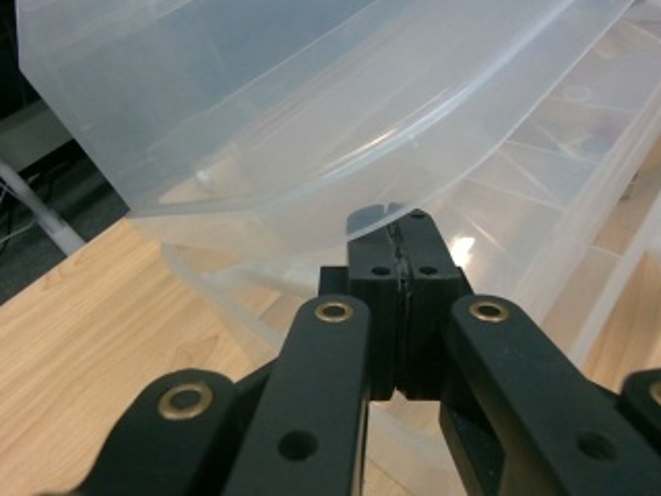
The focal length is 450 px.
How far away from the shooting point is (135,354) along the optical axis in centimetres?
30.5

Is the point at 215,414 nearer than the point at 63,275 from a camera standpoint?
Yes

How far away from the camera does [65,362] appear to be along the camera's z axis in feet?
1.03

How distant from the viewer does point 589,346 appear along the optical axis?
0.774ft

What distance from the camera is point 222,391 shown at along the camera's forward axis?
0.203 feet

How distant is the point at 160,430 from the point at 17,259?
1.79m

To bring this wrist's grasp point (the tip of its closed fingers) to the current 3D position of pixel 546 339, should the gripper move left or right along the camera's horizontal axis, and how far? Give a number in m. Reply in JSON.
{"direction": "right", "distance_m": 0.018}

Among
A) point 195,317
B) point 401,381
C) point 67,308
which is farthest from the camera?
point 67,308

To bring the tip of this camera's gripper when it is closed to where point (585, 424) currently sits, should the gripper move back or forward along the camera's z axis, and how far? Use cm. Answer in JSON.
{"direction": "back", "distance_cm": 5.9}

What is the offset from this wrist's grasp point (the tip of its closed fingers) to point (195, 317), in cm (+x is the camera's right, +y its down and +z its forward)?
(-10.9, 4.6, 20.5)

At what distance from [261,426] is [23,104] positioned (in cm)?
192.0

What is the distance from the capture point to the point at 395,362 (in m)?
0.09

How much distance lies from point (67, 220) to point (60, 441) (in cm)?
158.6

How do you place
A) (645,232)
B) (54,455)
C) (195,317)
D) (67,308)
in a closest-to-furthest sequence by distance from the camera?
(645,232), (54,455), (195,317), (67,308)

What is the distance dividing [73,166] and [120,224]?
1748 millimetres

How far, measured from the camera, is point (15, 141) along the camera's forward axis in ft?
4.55

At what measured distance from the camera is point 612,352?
0.23m

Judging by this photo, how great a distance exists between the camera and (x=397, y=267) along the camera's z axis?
9.1cm

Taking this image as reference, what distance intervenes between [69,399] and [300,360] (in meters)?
0.29

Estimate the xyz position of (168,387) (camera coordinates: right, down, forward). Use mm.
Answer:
(-22, 19, 63)

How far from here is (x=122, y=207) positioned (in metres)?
1.63

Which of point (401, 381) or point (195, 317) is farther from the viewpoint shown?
point (195, 317)

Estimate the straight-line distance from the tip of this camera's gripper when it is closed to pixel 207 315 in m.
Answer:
0.23

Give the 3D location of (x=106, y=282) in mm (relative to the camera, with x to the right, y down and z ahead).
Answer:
(-176, 27, 361)

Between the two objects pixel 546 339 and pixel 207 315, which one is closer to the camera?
pixel 546 339

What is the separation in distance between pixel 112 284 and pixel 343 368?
1.120 feet

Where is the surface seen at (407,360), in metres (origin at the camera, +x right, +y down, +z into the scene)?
(0.016, 0.023, 0.089)
